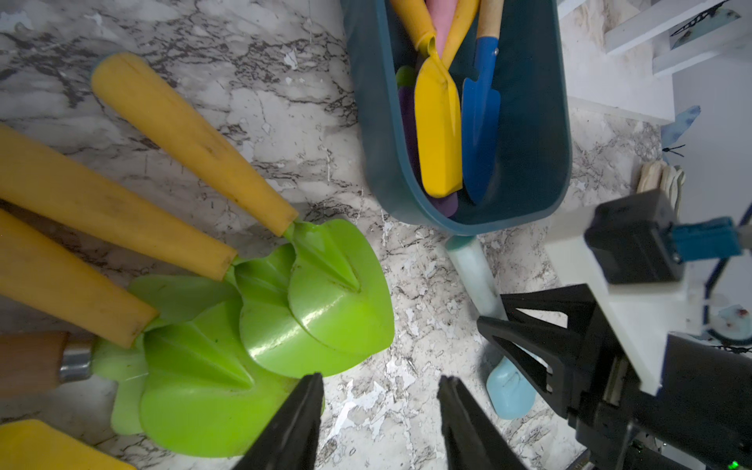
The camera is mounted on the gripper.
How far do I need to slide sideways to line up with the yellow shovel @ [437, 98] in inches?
right: 1.5 inches
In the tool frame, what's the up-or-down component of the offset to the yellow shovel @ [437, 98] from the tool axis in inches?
up: 3.4 inches
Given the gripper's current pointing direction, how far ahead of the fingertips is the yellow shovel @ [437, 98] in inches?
5.3 inches
